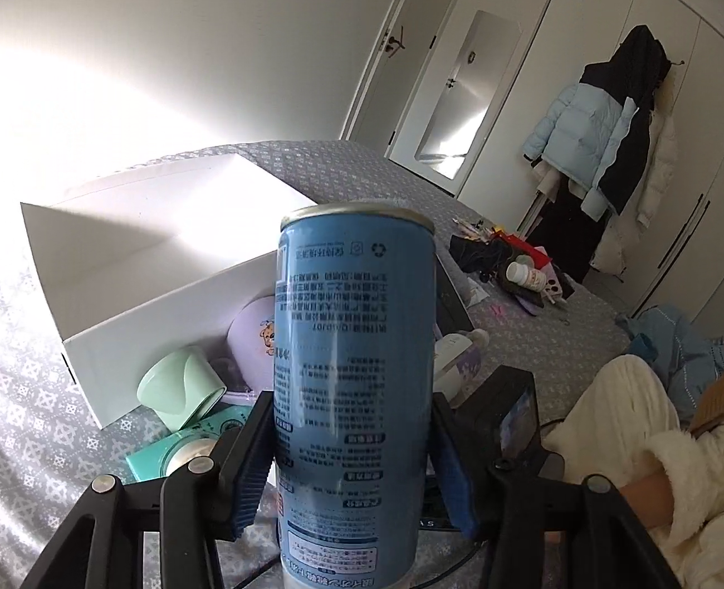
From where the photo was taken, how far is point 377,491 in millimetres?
86

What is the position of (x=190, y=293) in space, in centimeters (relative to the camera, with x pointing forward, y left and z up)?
(22.1, 12.1, 0.1)

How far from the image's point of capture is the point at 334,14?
1274 mm

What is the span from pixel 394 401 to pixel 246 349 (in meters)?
0.211

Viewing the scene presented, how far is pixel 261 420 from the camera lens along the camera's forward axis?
99 mm

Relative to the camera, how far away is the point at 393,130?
9.041ft

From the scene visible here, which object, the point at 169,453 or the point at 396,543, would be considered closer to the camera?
the point at 396,543

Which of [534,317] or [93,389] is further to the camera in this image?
[534,317]

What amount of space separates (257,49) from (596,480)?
5.041ft

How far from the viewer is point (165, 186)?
1.106 ft

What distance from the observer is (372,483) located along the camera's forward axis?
0.086m

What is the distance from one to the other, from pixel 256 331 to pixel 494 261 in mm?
549

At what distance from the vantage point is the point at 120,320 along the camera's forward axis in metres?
0.178

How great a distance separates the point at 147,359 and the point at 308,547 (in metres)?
0.195

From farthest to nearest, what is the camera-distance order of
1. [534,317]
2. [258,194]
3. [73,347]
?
[534,317] → [258,194] → [73,347]

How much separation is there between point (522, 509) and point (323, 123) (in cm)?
211.3

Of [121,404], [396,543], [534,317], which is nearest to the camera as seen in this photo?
[396,543]

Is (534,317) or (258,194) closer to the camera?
(258,194)

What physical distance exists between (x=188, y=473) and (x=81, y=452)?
0.715ft

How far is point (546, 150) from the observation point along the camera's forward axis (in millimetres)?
1625

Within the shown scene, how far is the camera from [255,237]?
44.0cm

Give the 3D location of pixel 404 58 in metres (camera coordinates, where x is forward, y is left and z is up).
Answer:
(2.103, -0.332, 1.755)

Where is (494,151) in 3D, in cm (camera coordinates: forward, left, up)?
(206.3, -90.8, 96.9)
